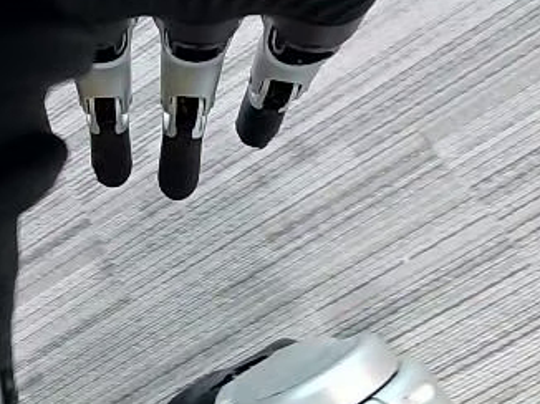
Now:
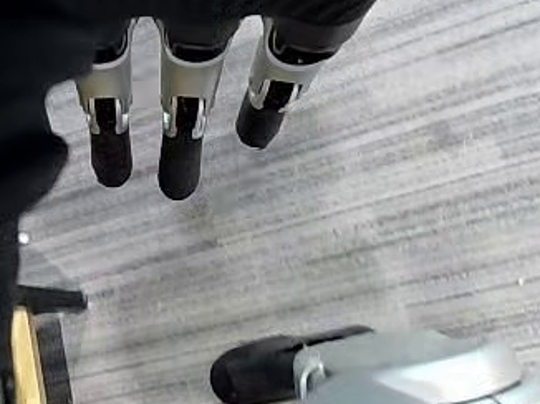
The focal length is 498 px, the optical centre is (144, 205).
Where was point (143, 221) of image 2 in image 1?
[57, 295]
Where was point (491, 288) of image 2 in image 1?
[383, 273]
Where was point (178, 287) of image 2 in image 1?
[105, 352]
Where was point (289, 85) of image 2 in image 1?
on the gripper
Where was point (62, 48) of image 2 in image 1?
on the gripper
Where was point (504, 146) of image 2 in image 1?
[356, 143]
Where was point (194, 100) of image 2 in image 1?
on the gripper
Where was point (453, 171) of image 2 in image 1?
[320, 176]
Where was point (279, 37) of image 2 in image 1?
on the gripper
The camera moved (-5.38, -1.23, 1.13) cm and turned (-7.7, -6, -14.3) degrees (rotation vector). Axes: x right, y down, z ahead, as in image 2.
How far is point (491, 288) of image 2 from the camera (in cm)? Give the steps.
Match in image 1: (383, 273)
Lens distortion: small
Without the rotation = (383, 273) rotated by (7.7, 6, 14.3) degrees = (428, 274)
Parallax in x = 428 - 491 = -63 px
Pixels from centre = 428 - 144 = 284 px
Depth = (focal length * move right - pixels from centre * move ahead) / parallax = (498 * (-5.38) - 284 * 1.13) / (-63) = (-2679.24 - 320.92) / (-63) = -3000.16 / (-63) = 47.6 cm
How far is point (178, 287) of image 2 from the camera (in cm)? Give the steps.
Match in image 1: (105, 352)
Lens distortion: small
Without the rotation = (105, 352) rotated by (7.7, 6, 14.3) degrees = (131, 274)
Parallax in x = 131 - 178 = -47 px
Pixels from centre = 131 - 144 = -13 px
Depth = (focal length * move right - pixels from centre * move ahead) / parallax = (498 * (-5.38) - (-13) * 1.13) / (-47) = (-2679.24 - (-14.69)) / (-47) = -2664.55 / (-47) = 56.7 cm
